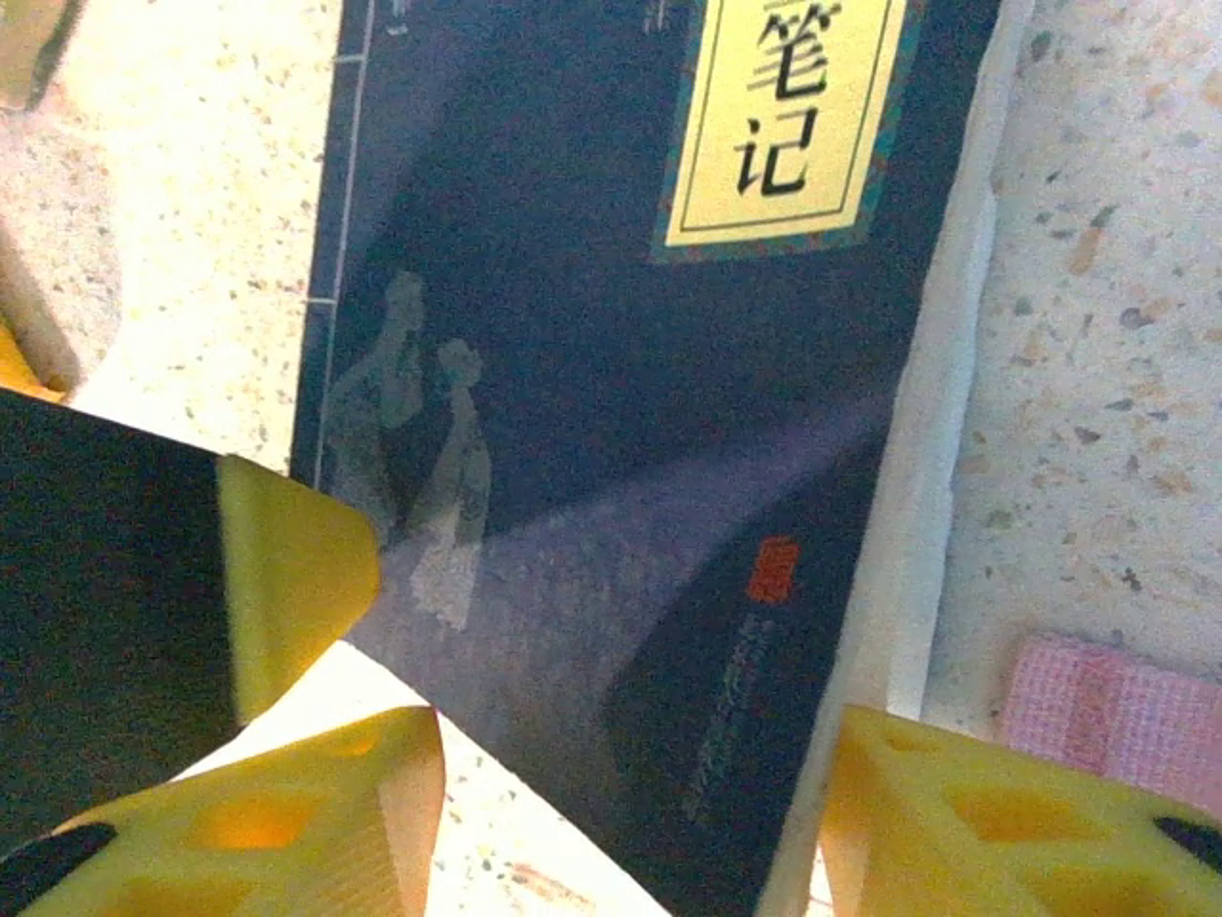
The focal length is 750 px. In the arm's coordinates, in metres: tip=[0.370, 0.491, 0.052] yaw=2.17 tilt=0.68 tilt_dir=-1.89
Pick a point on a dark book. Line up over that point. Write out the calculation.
Dark book: at (631, 237)
Spot straight below the gripper: (666, 717)
Offset right in the image ≈ -0.006 m
Offset up in the image ≈ 0.071 m
Image right, in the arm's axes = (cos(yaw), sin(yaw)) = (cos(2.17), sin(2.17)) = (-0.564, 0.826)
Image up, in the arm's axes = (-sin(yaw), cos(yaw)) = (-0.826, -0.564)
Move = offset right × image right + offset up × image up = -0.006 × (-0.564, 0.826) + 0.071 × (-0.826, -0.564) = (-0.055, -0.045) m
Target = tip + move = (0.370, 0.491) + (-0.055, -0.045) = (0.315, 0.446) m
Distance to move = √((-0.055)² + (-0.045)²) = 0.071 m
Already lined up (within 0.02 m)? 0.071 ≥ 0.02, so no
